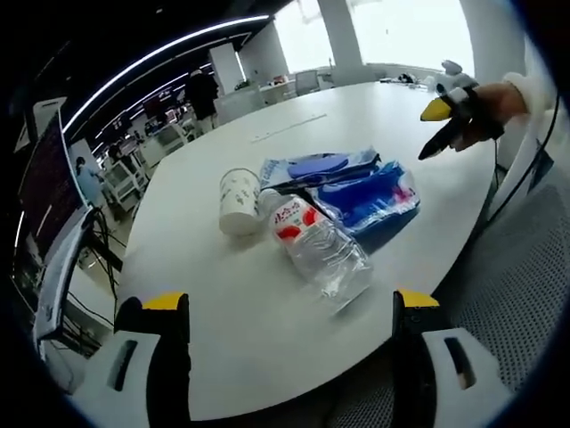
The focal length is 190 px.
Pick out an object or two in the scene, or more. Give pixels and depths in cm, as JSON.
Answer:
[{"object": "long thin strip", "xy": [290, 127], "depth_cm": 58.6}, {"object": "white paper cup", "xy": [239, 201], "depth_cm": 23.6}, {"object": "standing person", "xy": [203, 88], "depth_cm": 199.2}, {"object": "white round table", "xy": [267, 330], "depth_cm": 16.1}, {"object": "red label", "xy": [297, 218], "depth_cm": 18.5}]

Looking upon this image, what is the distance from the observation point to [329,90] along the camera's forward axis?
1074mm

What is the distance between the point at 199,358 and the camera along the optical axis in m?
0.143

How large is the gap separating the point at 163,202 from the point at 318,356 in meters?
0.515

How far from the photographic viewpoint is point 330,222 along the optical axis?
179 millimetres

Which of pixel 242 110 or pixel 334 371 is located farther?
pixel 242 110

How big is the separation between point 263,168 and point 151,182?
611 millimetres

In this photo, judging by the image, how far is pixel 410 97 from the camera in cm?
68.4

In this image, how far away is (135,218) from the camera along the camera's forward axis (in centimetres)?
43.8

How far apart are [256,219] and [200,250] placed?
0.361 feet

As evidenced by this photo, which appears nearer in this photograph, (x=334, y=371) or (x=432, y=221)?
(x=334, y=371)

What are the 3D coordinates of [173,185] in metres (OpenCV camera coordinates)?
(-0.373, -0.083, 0.509)

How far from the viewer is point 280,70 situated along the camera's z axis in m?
4.105

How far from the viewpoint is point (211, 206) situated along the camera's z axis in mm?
350

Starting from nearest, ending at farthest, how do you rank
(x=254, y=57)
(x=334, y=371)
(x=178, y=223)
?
1. (x=334, y=371)
2. (x=178, y=223)
3. (x=254, y=57)

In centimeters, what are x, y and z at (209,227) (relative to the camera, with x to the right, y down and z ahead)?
(-14.0, 2.7, 30.2)

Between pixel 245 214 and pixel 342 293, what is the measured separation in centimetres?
15.0

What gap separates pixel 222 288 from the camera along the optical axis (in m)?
0.209
